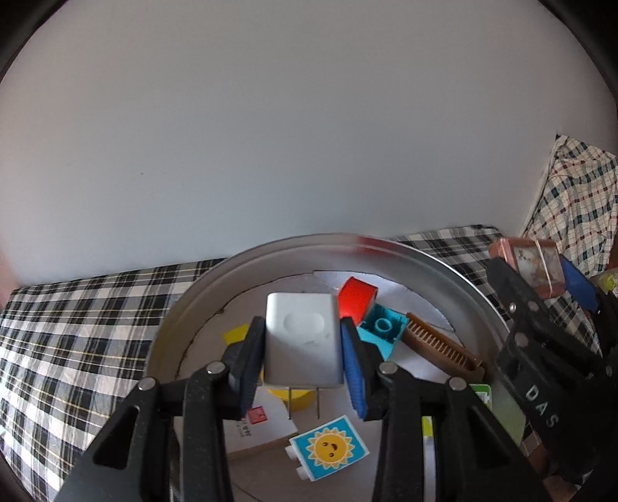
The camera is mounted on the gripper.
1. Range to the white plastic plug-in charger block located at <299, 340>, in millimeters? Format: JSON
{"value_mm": 103}
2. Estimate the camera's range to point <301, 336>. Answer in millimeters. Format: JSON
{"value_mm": 104}
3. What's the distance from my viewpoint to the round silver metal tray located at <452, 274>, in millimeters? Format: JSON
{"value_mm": 184}
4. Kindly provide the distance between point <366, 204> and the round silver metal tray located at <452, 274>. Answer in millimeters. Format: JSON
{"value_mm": 166}
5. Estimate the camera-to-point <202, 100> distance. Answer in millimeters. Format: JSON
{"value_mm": 195}
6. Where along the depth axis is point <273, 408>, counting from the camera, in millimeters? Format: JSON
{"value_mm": 129}
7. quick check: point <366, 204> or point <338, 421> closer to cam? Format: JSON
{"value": "point <338, 421>"}
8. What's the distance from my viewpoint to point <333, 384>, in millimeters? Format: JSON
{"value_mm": 95}
